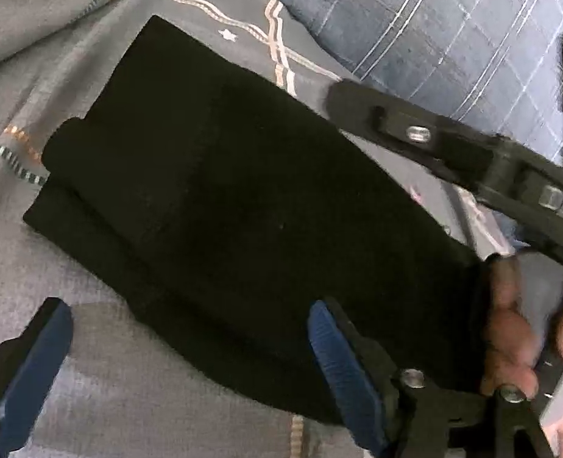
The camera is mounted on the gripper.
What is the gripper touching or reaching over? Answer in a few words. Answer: A folded piece of black cloth
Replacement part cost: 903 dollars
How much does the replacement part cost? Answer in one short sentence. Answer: The replacement part costs 903 dollars.
Which is further into the scene, pixel (96, 391) or the black pants at pixel (240, 200)? Reply in plain English. Answer: The black pants at pixel (240, 200) are further.
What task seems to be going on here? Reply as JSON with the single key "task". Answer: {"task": "folding or handling a piece of black cloth"}
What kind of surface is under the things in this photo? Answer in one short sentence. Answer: The surface is a greyish fabric, like a bed cover, with patterned lines on it.
